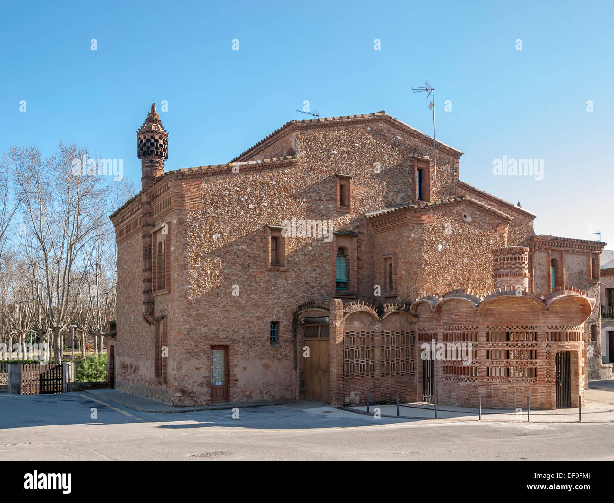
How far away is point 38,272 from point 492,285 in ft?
101

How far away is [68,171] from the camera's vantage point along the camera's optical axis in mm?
32812

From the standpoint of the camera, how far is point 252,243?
71.7 feet

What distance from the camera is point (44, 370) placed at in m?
28.2

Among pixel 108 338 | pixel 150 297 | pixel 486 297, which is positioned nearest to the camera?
pixel 486 297

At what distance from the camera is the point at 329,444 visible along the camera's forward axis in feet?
42.9

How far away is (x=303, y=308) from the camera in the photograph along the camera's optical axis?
22.1 metres

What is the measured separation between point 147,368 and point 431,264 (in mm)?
12135

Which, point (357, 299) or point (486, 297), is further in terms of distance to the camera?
point (357, 299)

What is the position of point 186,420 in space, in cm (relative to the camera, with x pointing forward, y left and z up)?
(1772, 362, -506)

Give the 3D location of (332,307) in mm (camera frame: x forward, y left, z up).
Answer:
(20094, -878, -1925)

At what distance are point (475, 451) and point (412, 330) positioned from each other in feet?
32.9

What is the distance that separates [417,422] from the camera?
1688 cm

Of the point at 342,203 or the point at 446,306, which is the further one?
the point at 342,203

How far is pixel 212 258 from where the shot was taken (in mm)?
21094

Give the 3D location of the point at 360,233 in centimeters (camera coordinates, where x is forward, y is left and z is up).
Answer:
(2448, -221, 74)

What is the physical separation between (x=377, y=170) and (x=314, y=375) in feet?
30.1

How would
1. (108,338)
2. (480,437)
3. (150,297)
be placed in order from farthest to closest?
(108,338), (150,297), (480,437)

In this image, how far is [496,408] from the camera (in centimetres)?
1931

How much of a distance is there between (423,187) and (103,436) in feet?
56.4

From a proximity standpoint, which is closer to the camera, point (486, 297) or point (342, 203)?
point (486, 297)

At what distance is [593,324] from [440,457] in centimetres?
2551

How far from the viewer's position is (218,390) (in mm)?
20906
